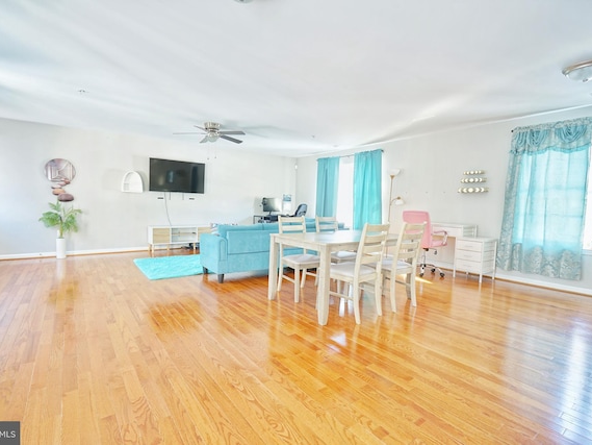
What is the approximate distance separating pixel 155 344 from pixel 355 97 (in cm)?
348

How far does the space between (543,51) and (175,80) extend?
11.5ft

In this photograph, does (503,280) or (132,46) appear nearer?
(132,46)

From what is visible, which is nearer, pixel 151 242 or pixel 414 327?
pixel 414 327

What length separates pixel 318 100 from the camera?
390 centimetres

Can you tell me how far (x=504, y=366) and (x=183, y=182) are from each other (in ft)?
21.5

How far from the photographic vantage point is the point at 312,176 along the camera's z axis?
8.43 metres

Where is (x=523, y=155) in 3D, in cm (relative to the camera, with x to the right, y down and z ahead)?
(340, -100, 459)

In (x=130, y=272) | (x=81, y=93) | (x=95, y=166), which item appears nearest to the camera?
(x=81, y=93)

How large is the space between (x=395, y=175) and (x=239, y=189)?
4015mm

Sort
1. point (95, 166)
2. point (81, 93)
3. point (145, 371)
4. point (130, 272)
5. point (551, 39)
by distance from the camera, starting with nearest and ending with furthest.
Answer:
point (145, 371), point (551, 39), point (81, 93), point (130, 272), point (95, 166)

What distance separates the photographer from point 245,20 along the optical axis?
2.15m

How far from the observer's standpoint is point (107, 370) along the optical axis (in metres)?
1.87

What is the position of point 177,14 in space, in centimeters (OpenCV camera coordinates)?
(-85, -149, 206)

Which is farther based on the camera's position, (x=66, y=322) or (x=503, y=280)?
(x=503, y=280)

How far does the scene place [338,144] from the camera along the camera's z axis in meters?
6.82

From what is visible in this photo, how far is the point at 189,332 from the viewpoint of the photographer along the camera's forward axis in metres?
2.48

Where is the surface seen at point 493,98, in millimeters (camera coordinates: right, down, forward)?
(2421, -1523, 3748)

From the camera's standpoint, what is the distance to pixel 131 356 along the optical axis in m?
2.05

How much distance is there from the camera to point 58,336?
2.30 metres

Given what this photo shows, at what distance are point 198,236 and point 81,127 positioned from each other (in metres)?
3.13

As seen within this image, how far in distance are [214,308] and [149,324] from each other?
662 millimetres

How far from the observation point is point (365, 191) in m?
6.77
